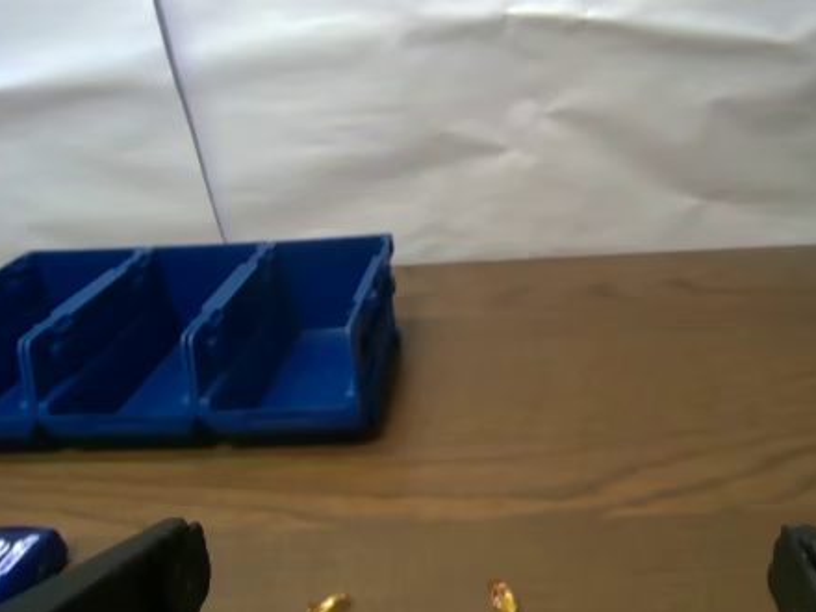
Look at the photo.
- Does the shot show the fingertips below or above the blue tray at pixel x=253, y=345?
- below
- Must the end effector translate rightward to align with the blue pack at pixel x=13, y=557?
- no
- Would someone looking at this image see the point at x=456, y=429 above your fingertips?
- yes
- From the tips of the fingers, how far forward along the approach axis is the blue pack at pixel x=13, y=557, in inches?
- 4.9 in
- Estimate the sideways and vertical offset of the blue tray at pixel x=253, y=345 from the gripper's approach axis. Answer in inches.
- left by 6.8 in, then down by 5.1 in
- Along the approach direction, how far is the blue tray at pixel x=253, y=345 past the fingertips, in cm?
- 29.2 cm
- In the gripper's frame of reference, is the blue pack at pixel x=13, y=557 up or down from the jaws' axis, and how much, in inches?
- down by 6.0 in
